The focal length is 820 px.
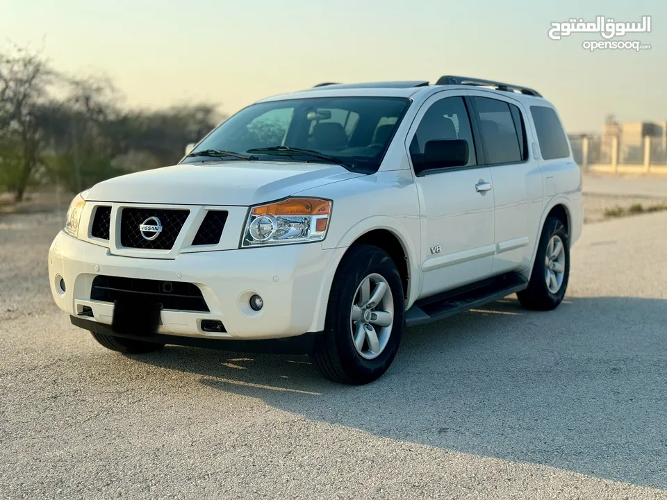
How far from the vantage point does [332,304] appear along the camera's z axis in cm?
473

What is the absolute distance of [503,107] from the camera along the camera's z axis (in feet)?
23.0

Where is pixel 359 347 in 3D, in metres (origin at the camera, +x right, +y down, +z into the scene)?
(0.16, 0.59, 4.99)

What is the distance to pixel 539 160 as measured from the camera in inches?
288

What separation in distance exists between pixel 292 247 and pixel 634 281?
5.78 metres

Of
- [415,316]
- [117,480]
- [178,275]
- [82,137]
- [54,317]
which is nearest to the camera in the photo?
[117,480]

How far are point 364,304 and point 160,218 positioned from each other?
4.34ft

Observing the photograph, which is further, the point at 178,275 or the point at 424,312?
the point at 424,312

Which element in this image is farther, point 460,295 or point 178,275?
point 460,295

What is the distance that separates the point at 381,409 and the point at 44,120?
749 inches

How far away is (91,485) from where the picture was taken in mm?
3525

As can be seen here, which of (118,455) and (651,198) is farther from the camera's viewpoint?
(651,198)

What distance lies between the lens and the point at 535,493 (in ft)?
11.3

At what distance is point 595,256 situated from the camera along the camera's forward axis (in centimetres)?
1123

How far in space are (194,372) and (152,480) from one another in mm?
1735

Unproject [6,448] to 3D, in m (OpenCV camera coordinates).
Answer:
(-1.58, 0.96, 3.97)

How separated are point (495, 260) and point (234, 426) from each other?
2.99 metres

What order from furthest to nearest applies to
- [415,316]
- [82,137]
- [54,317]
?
[82,137] → [54,317] → [415,316]

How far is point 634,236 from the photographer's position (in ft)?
44.3

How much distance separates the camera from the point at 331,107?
609 cm

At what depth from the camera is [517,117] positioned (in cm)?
722

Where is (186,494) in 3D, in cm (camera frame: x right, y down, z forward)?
(-61, 102, 342)

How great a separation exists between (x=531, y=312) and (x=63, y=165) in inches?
675
